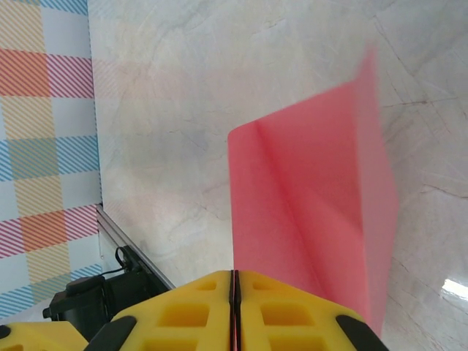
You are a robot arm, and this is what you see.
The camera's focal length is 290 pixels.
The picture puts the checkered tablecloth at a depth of 25.9 inches.
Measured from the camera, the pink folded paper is 8.0 inches away.
